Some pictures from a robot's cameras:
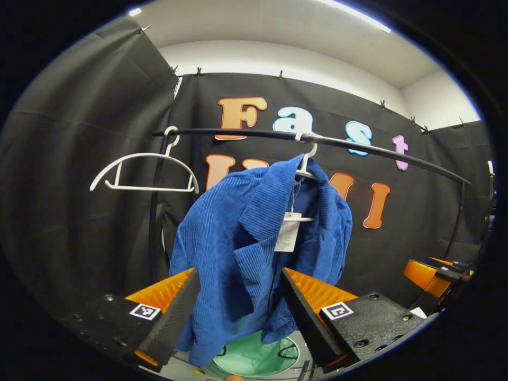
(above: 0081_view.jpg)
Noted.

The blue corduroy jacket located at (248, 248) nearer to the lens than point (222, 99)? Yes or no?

Yes

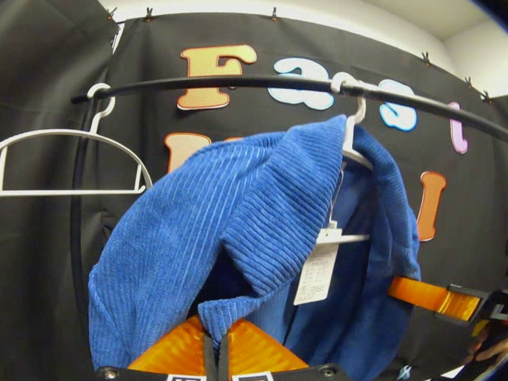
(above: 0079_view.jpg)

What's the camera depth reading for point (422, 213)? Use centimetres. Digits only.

71.3

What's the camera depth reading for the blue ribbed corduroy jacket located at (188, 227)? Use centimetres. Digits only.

12.3

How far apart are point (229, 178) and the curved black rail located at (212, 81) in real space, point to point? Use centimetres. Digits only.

17.1

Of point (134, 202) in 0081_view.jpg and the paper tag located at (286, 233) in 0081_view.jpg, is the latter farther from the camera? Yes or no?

No

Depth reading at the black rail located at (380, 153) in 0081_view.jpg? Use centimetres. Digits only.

25.7

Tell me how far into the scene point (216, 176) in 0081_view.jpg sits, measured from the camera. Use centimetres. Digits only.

85.2

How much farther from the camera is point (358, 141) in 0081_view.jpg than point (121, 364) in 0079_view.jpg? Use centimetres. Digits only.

68.7

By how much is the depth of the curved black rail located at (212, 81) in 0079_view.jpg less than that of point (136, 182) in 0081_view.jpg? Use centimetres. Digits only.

41.3

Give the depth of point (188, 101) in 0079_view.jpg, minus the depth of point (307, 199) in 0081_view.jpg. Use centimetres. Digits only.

39.9

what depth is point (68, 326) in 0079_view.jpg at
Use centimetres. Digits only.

49.8

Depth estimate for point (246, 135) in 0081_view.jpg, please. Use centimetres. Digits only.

33.6

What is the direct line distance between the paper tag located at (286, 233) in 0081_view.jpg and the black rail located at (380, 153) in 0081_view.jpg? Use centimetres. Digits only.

26.8

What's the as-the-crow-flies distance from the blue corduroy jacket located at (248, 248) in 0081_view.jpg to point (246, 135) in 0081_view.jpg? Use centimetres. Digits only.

25.0

